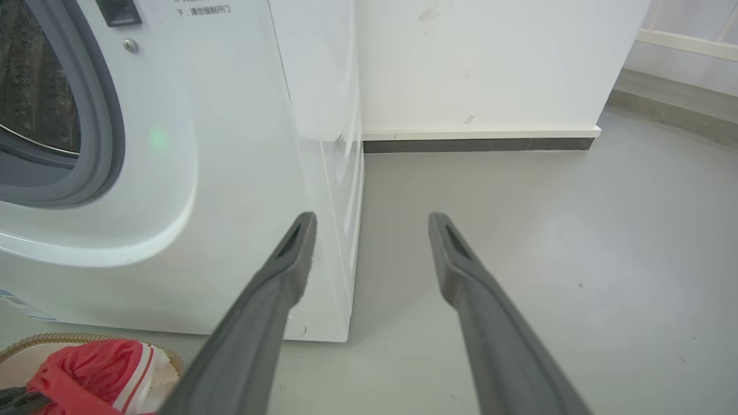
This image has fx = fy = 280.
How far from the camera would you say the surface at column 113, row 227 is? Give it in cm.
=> about 31.4 cm
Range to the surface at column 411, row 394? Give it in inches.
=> about 16.5 in
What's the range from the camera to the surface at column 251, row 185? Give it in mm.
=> about 234 mm
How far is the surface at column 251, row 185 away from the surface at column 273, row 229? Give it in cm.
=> about 5.4 cm
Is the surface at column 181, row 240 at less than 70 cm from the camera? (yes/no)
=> yes
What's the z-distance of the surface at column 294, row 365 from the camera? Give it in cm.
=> about 45.6 cm
